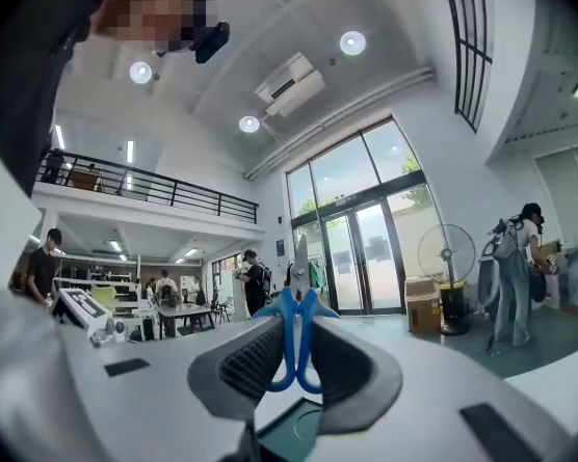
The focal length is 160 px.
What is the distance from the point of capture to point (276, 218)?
4.904 metres

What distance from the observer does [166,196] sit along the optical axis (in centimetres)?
334.5

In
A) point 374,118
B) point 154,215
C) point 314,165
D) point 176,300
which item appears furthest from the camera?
point 314,165

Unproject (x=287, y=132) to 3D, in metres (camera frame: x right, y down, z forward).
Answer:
(-0.081, -3.399, 4.892)

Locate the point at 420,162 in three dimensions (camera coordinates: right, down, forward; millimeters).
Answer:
(2714, -1472, 2501)

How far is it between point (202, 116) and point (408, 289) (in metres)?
7.012

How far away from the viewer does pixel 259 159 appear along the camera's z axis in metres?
5.686

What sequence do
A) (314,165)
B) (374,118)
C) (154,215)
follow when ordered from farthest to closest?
1. (314,165)
2. (374,118)
3. (154,215)

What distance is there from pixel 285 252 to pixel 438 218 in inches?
149.18

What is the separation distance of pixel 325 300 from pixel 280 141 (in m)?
5.081

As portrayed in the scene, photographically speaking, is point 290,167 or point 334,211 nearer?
point 334,211

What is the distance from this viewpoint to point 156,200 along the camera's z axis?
314.6cm

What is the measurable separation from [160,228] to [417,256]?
5519 millimetres

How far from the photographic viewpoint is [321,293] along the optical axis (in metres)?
3.565

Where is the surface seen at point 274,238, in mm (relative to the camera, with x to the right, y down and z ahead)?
(-435, 224, 4809)

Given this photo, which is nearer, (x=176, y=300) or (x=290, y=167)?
(x=176, y=300)

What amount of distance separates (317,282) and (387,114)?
4.708 m

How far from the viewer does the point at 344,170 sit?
3903 mm

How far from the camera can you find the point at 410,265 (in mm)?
2561

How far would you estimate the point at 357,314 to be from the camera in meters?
3.131

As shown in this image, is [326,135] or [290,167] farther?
[290,167]

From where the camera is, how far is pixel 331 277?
12.153 feet

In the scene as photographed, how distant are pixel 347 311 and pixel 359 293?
55.3 centimetres
